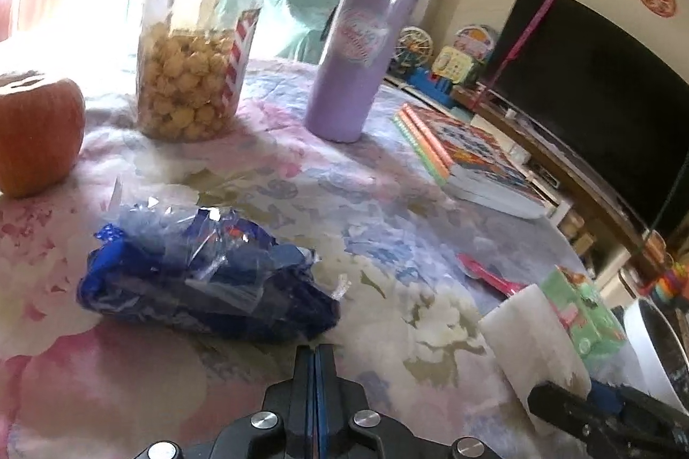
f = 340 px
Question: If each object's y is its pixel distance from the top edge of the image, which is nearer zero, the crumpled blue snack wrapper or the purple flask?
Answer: the purple flask

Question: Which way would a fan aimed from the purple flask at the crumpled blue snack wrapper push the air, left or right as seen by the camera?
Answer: left

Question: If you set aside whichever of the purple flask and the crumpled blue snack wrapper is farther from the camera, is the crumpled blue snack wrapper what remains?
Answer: yes

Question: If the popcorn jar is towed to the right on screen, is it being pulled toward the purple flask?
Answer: yes

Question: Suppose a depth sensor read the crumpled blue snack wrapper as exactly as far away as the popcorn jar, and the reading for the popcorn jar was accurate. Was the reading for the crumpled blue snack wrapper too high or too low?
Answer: too high

